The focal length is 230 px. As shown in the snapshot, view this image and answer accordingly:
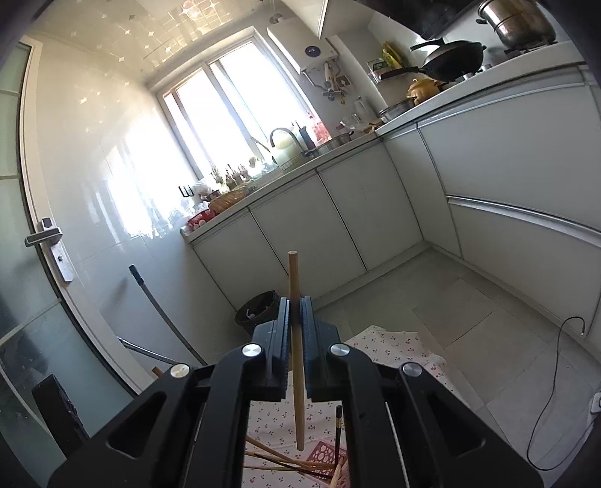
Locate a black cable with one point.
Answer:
[555, 375]

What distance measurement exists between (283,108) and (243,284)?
52.91 inches

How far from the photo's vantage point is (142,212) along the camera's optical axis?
36.06 inches

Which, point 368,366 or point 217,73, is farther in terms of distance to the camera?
point 217,73

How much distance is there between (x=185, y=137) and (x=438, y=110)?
1870mm

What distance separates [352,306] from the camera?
122.9 centimetres

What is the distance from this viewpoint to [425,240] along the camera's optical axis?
48.84 inches

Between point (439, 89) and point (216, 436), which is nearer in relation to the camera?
point (216, 436)

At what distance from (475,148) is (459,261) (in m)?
0.687

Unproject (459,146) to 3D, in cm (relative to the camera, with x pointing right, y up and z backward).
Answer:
(51.9, 32.6, -55.2)

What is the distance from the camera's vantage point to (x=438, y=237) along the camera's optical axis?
1.036 meters

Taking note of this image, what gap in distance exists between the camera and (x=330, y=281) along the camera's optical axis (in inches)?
51.08

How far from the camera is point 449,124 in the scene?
53.0cm

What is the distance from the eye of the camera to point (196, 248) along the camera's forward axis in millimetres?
1230

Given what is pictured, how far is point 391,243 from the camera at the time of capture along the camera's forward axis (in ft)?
4.079

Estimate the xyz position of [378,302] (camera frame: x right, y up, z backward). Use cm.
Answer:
(42.6, -28.0, -113.3)

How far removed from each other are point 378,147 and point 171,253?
118.8 cm

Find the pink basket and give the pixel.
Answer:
(322, 452)

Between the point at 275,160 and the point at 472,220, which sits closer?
the point at 472,220
